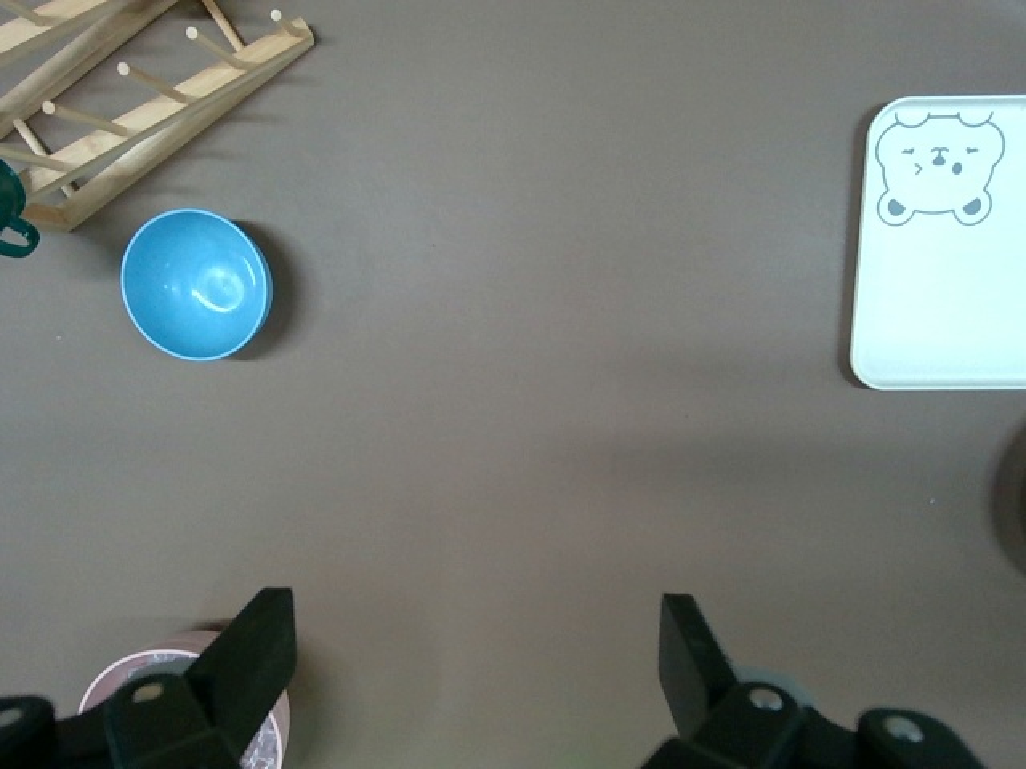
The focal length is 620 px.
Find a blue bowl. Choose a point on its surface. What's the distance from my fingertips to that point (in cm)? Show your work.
Where the fingertips would meet: pixel (479, 626), depth ≈ 16.4 cm
Blue bowl: pixel (194, 271), depth ≈ 58.5 cm
Forward = object depth − fingertip depth = 58.5 − 16.4 = 42.1 cm
Right of the fingertips ≈ -29.6 cm
Down from the fingertips ≈ -17.6 cm
Total distance = √(forward² + right² + down²) = √(42.1² + (-29.6)² + (-17.6)²) = 54.4 cm
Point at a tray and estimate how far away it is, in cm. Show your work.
Location: (938, 324)
Edges: (938, 98), (938, 388)
Size in the image = 388 − 98 = 290 px
Real size ≈ 26.7 cm
Depth = focal length × real size / size in the image = 620 × 26.7 / 290 = 57.1 cm
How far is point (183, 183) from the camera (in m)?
0.590
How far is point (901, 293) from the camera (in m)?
0.587
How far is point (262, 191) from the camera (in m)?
0.589
